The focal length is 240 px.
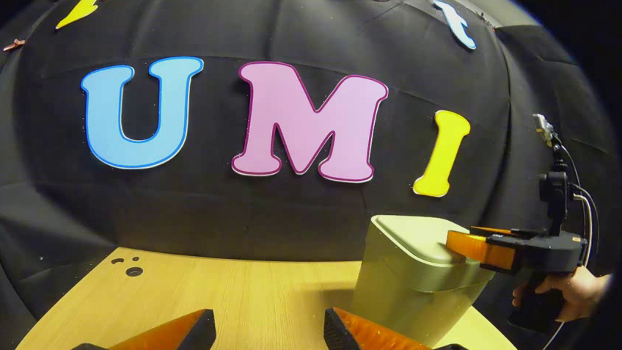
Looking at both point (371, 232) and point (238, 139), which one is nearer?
point (371, 232)

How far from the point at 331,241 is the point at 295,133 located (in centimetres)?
33.9

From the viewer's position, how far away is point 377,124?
0.563 meters

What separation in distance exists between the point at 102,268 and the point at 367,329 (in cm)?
73.1

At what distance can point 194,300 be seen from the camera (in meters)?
0.417

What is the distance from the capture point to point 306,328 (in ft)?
1.292

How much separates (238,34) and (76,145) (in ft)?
1.724

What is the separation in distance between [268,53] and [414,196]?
1.831 ft

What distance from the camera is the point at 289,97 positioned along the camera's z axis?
1.652 ft

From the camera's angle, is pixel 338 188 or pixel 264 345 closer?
pixel 264 345

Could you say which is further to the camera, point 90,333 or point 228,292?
point 228,292

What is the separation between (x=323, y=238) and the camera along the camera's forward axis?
24.28 inches

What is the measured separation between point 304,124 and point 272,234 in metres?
0.329

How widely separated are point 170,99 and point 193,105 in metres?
0.059

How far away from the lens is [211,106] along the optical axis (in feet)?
1.543

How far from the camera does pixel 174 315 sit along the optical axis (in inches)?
13.75

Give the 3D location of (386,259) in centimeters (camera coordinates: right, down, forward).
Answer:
(12.1, 14.1, 32.9)

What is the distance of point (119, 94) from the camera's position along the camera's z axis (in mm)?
396

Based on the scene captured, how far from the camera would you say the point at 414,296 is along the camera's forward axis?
0.839 ft

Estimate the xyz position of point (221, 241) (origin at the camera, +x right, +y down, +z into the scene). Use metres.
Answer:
(-0.242, 0.205, 0.582)

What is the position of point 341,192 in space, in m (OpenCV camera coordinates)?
(0.077, 0.048, 0.584)
